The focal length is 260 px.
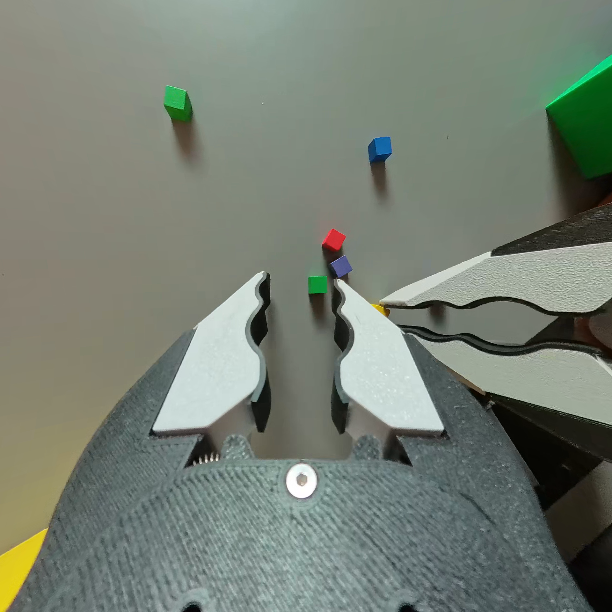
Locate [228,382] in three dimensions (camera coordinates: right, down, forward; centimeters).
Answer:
(-2.3, 2.2, 7.5)

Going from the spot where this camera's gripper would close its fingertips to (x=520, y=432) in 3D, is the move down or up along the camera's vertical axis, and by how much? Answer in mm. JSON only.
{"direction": "down", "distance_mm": 109}

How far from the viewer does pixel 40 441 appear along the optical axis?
14.4 cm

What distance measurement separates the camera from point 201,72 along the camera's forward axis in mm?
144

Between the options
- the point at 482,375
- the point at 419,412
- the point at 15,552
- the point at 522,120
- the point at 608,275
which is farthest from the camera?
the point at 522,120

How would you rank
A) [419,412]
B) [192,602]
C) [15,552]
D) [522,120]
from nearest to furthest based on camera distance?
1. [192,602]
2. [419,412]
3. [15,552]
4. [522,120]

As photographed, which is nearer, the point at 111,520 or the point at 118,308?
the point at 111,520

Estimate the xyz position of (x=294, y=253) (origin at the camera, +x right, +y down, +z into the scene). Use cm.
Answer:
(-0.7, -3.3, 15.9)

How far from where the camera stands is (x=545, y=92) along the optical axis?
17.6 cm

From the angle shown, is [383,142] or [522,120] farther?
[522,120]

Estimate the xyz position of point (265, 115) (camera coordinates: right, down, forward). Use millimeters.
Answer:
(-24, -112, 151)

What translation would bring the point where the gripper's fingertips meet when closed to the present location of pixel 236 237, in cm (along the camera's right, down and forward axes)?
(-4.2, -2.6, 0.1)

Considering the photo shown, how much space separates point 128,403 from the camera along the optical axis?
0.07 metres

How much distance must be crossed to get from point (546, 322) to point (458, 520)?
8.30 inches

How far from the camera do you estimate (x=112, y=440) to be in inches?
2.38

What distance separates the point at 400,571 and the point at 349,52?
22.6 centimetres

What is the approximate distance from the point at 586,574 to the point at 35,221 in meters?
0.46

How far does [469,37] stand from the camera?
16.5 cm

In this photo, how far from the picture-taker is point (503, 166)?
176 mm

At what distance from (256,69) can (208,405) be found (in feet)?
0.59

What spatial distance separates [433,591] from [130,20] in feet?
0.80

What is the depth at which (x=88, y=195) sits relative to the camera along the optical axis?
0.458ft

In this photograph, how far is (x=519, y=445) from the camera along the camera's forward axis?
194mm

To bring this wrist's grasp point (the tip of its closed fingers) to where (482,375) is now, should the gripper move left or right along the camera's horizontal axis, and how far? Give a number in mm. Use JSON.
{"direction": "right", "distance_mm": 81}

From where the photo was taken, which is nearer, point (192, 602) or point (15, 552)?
point (192, 602)

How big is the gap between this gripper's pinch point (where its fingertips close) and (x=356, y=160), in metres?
0.08

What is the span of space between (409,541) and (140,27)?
0.24m
